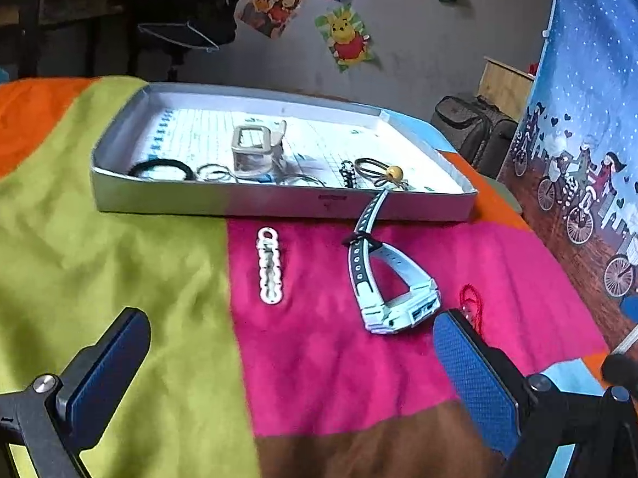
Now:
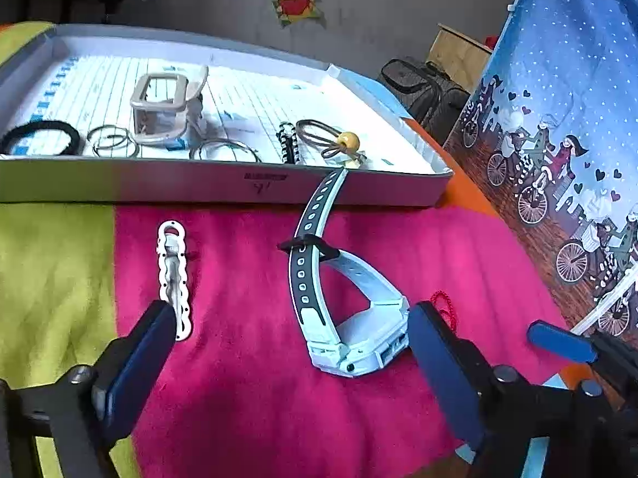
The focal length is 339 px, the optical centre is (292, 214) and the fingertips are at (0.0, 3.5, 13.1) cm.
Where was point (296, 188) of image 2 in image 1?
[354, 205]
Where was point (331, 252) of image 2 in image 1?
[377, 243]
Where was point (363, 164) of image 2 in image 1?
[406, 190]
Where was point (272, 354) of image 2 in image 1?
[337, 317]
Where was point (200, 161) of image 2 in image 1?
[285, 186]
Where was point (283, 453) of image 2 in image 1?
[341, 380]
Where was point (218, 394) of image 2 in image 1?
[298, 338]
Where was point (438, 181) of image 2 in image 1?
[466, 199]
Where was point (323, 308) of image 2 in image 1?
[372, 281]
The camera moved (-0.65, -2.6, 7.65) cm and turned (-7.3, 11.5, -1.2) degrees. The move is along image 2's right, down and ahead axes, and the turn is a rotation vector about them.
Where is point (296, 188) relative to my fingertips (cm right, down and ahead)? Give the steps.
Same point in image 1: (354, 205)
Lens distortion: small
Without the rotation = (354, 205) rotated by (7.3, -11.5, 1.2) degrees = (286, 162)
Parallax in y = 162 − 188 = -26 px
Pixels from centre = 162 − 214 = -52 px
Depth = (focal length × move down − pixels from centre × move ahead) / parallax = (339 × (-2.6) − (-52) × 7.65) / (-26) = (-881.4 − (-397.8)) / (-26) = -483.6 / (-26) = 18.6 cm
Right of the camera = (x − centre x) × depth / focal length = (296 − 292) × 18.6 / 339 = 0.2 cm
Down from the camera = (y − centre y) × depth / focal length = (188 − 214) × 18.6 / 339 = -1.4 cm
Offset = (right, down, depth) − fingertips = (0.2, -1.4, 18.6) − (0.0, 3.5, 13.1) = (0.2, -4.9, 5.5) cm
Between the fingers? no
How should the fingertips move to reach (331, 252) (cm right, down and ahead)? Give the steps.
Same point in image 1: (377, 243)
Lens distortion: small
Without the rotation = (377, 243) rotated by (7.3, -11.5, 1.2) degrees = (307, 200)
Parallax in y = 200 − 252 = -52 px
Pixels from centre = 200 − 214 = -14 px
Depth = (focal length × move down − pixels from centre × move ahead) / parallax = (339 × (-2.6) − (-14) × 7.65) / (-52) = (-881.4 − (-107.1)) / (-52) = -774.3 / (-52) = 14.9 cm
Right of the camera = (x − centre x) × depth / focal length = (331 − 292) × 14.9 / 339 = 1.7 cm
Down from the camera = (y − centre y) × depth / focal length = (252 − 214) × 14.9 / 339 = 1.7 cm
Offset = (right, down, depth) − fingertips = (1.7, 1.7, 14.9) − (0.0, 3.5, 13.1) = (1.7, -1.8, 1.8) cm
Between the fingers? no
